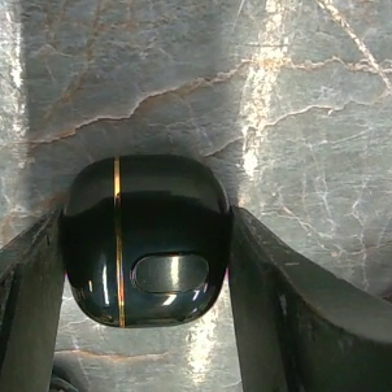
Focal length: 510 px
Prompt: Check whether the closed glossy black charging case at (154, 216) measures more than 2 cm from side to side. Return JSON.
Response: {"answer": true}

Prompt: What is the distance between the camera and the closed glossy black charging case at (154, 216)? Measure in cm. Return JSON.
Response: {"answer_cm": 12.5}

